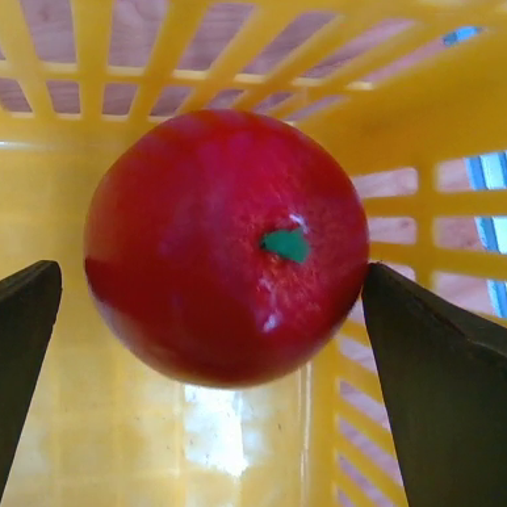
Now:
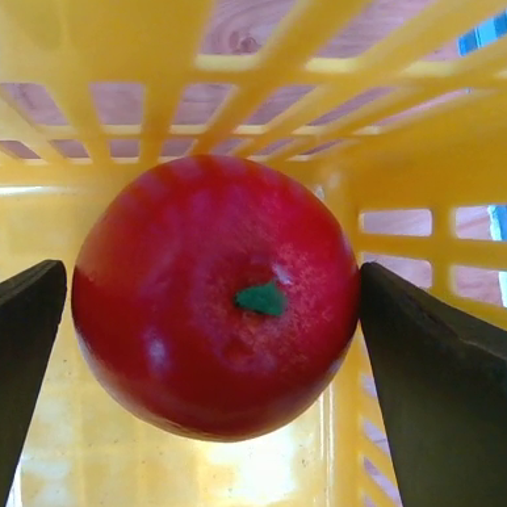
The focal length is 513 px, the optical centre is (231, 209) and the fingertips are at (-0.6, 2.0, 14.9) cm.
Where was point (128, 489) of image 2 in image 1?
[104, 455]
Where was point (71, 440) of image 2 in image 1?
[48, 405]
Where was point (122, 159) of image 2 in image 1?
[111, 117]
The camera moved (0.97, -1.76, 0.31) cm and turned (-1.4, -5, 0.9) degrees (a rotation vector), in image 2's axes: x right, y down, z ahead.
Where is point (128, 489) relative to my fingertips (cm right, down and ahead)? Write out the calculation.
Match in image 1: (104, 455)
Lens distortion: small
With the camera's turn undone = (104, 455) rotated by (1.4, 5, -0.9) degrees = (155, 437)
Shift in y = 437 − 489 = -52 px
Pixels from centre = 437 − 209 = 228 px
Depth = (focal length × move down − pixels from centre × move ahead) ÷ shift = (513 × (-1.76) − 228 × 0.31) ÷ (-52) = (-902.88 − 70.68) ÷ (-52) = -973.56 ÷ (-52) = 18.7 cm
Right of the camera = (x − centre x) × depth ÷ focal length = (128 − 231) × 18.7 ÷ 513 = -3.8 cm
Down from the camera = (y − centre y) × depth ÷ focal length = (489 − 209) × 18.7 ÷ 513 = 10.2 cm
From the fingertips = (right, down, depth) − fingertips = (-3.8, 10.2, 18.7) − (-0.6, 2.0, 14.9) = (-3.2, 8.2, 3.8) cm
If I closed now, would that point be between the fingertips? no
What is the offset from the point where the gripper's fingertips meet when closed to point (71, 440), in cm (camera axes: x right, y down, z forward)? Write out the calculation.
Match in image 1: (48, 405)
Lens distortion: small
With the camera's turn undone = (48, 405) rotated by (1.4, 5, -0.9) degrees = (101, 388)
Shift in y = 388 − 440 = -52 px
Pixels from centre = 388 − 209 = 179 px
Depth = (focal length × move down − pixels from centre × move ahead) ÷ shift = (513 × (-1.76) − 179 × 0.31) ÷ (-52) = (-902.88 − 55.49) ÷ (-52) = -958.37 ÷ (-52) = 18.4 cm
Right of the camera = (x − centre x) × depth ÷ focal length = (71 − 231) × 18.4 ÷ 513 = -5.7 cm
Down from the camera = (y − centre y) × depth ÷ focal length = (440 − 209) × 18.4 ÷ 513 = 8.3 cm
From the fingertips = (right, down, depth) − fingertips = (-5.7, 8.3, 18.4) − (-0.6, 2.0, 14.9) = (-5.1, 6.3, 3.5) cm
If I closed now, would that point be between the fingertips? no
